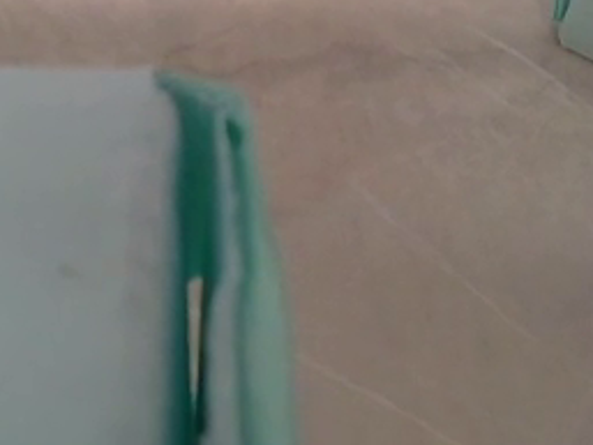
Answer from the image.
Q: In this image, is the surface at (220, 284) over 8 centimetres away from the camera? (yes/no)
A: yes
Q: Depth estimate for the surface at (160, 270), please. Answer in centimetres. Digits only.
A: 12.5
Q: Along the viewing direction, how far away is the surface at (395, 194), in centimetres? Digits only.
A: 14.3
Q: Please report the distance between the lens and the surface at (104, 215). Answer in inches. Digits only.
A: 5.2
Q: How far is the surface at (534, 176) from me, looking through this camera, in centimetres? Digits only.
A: 14.2
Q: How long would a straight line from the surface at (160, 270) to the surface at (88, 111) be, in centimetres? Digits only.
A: 3.6
